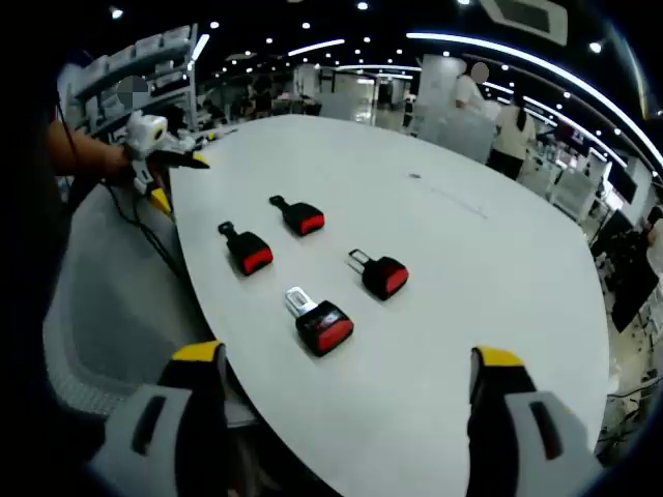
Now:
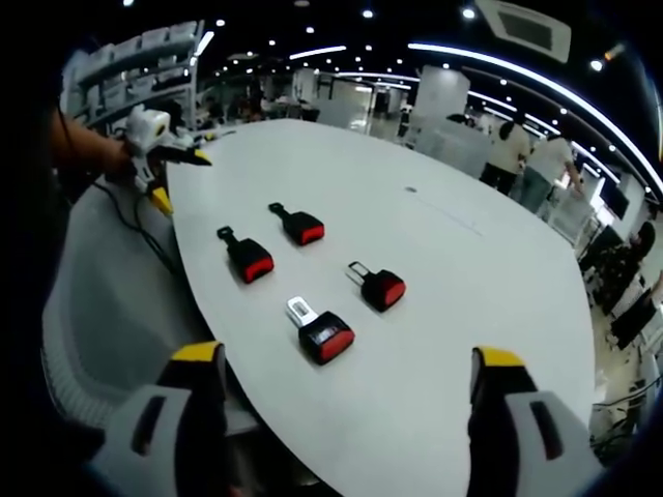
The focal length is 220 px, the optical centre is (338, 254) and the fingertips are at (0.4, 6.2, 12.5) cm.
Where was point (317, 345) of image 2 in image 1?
[315, 336]
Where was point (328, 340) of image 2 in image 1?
[326, 330]
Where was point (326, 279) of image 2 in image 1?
[326, 268]
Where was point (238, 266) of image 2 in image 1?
[238, 259]
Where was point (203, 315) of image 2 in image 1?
[202, 309]
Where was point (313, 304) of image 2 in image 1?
[312, 294]
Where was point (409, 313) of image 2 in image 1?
[412, 300]
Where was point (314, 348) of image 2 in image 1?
[311, 339]
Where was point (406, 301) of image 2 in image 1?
[409, 289]
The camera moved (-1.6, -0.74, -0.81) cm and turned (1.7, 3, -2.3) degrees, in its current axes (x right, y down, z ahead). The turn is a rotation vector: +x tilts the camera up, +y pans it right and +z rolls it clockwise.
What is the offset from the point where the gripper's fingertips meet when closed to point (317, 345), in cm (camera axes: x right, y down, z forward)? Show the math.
In image 1: (315, 336)
Lens distortion: small
Corrected for the turn = (315, 336) rotated by (-1.7, -3, 2.3) degrees = (299, 343)
Disparity in x = 299 − 317 = -18 px
Pixels from centre = 299 − 338 = -39 px
Depth = (focal length × move right − pixels from centre × move ahead) ÷ disparity = (220 × (-1.6) − (-39) × (-0.81)) ÷ (-18) = (-352 − 31.59) ÷ (-18) = -383.59 ÷ (-18) = 21.3 cm
Right of the camera ≈ -2.1 cm
Down from the camera ≈ 9.5 cm
Offset = (right, down, depth) − fingertips = (-2.1, 9.5, 21.3) − (0.4, 6.2, 12.5) = (-2.5, 3.3, 8.8) cm
Between the fingers? no
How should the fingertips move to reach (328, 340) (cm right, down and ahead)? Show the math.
In image 1: (326, 330)
Lens distortion: small
Corrected for the turn = (326, 330) rotated by (-1.7, -3, 2.3) degrees = (311, 337)
Disparity in x = 311 − 328 = -17 px
Pixels from centre = 311 − 338 = -27 px
Depth = (focal length × move right − pixels from centre × move ahead) ÷ disparity = (220 × (-1.6) − (-27) × (-0.81)) ÷ (-17) = (-352 − 21.87) ÷ (-17) = -373.87 ÷ (-17) = 22.0 cm
Right of the camera ≈ -1.0 cm
Down from the camera ≈ 9.1 cm
Offset = (right, down, depth) − fingertips = (-1.0, 9.1, 22.0) − (0.4, 6.2, 12.5) = (-1.4, 2.9, 9.5) cm
Between the fingers? no
